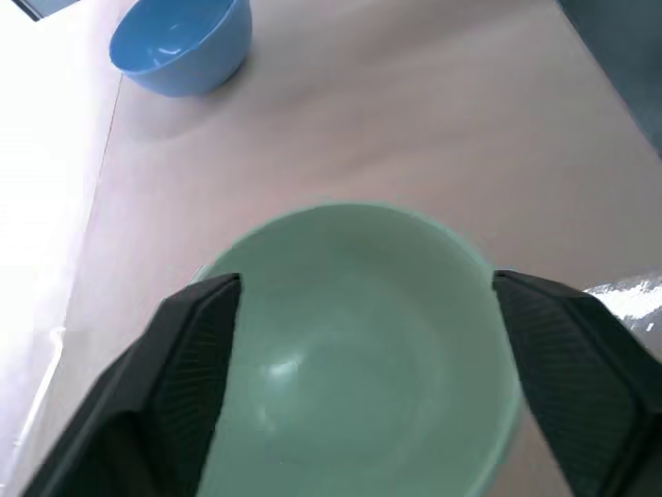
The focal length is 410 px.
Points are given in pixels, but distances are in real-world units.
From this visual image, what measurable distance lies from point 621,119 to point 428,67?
12.0 cm

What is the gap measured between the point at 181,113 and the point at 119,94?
0.11m

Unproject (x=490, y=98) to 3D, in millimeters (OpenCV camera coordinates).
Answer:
(95, -90, 247)

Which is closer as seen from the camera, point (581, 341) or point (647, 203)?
point (581, 341)

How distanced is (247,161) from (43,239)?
20.9cm

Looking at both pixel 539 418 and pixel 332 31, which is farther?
pixel 332 31

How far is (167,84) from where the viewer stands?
1.132 ft

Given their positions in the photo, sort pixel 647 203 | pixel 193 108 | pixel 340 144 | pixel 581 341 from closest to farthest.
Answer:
pixel 581 341, pixel 647 203, pixel 340 144, pixel 193 108

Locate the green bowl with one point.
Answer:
(352, 348)

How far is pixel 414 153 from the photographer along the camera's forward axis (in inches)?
9.83

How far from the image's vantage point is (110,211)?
1.124ft

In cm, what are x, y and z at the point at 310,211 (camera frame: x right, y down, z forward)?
(-0.8, -1.6, 17.3)

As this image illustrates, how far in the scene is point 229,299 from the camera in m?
0.09

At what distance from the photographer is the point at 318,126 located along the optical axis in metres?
0.29

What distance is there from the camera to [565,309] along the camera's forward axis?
0.237 ft

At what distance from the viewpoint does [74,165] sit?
39.5 centimetres

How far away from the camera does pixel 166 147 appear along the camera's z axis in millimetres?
349

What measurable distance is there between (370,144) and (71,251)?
0.851 feet
